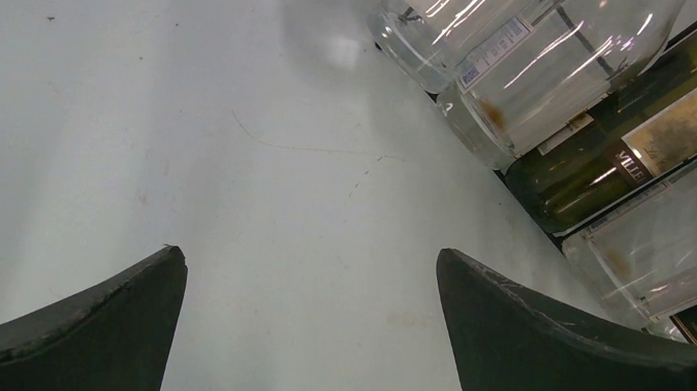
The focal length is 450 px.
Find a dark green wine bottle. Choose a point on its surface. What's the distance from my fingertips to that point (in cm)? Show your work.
Where the fingertips would meet: at (306, 256), depth ≈ 14.9 cm
Dark green wine bottle: at (676, 109), depth ≈ 30.9 cm
Ahead = object depth - fingertip depth = 30.9 - 14.9 = 16.0 cm
Right of the fingertips ≈ 25.8 cm
Down from the fingertips ≈ -8.4 cm
Total distance = √(ahead² + right² + down²) = √(16.0² + 25.8² + (-8.4)²) = 31.5 cm
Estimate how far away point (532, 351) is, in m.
0.084
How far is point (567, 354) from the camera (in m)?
0.072
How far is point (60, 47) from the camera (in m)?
0.377
